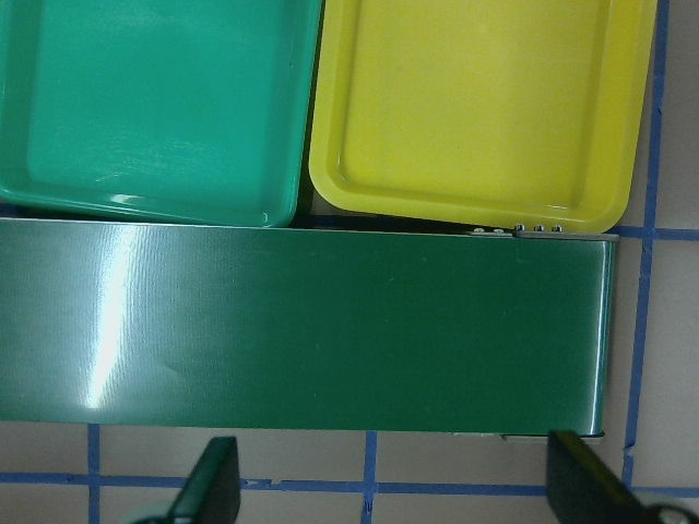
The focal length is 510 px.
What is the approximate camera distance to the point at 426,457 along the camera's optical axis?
0.456m

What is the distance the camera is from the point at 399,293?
374 millimetres

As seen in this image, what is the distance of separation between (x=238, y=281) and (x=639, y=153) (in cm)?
35.6

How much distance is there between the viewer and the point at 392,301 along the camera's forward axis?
1.228 ft

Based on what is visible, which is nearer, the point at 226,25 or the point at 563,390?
the point at 563,390

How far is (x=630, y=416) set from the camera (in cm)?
45.9

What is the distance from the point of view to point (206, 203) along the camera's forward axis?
432mm

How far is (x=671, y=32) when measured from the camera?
43.3 cm

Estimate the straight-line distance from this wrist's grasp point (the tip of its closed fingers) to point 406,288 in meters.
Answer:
0.219

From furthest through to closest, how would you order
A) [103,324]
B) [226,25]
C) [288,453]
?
[288,453] > [226,25] > [103,324]

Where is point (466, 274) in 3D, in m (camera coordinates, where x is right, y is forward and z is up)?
(0.085, 0.374, -0.009)

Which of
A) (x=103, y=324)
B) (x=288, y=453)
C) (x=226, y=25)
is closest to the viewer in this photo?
(x=103, y=324)

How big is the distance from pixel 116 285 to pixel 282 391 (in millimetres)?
144

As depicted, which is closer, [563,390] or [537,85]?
[563,390]

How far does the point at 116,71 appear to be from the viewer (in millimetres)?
422

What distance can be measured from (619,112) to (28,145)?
19.27 inches

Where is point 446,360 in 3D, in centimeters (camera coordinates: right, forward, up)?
(7.0, 37.8, -7.3)

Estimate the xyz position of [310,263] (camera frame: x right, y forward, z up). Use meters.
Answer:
(-0.030, 0.371, -0.001)

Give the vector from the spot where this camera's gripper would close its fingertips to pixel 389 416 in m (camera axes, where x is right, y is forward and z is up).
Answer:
(0.016, 0.219, -0.058)

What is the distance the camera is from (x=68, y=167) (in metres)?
0.426

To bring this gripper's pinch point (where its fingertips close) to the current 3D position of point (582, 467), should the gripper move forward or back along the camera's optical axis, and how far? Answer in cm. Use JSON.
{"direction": "back", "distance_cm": 3.7}

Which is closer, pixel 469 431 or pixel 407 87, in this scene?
pixel 469 431

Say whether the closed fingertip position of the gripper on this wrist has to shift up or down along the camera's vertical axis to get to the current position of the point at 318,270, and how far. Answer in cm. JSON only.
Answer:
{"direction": "up", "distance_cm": 5.2}

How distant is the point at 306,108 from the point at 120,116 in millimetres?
158

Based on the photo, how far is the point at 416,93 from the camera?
430 mm

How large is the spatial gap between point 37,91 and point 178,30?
0.128 m

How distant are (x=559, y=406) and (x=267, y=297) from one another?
23.3 centimetres
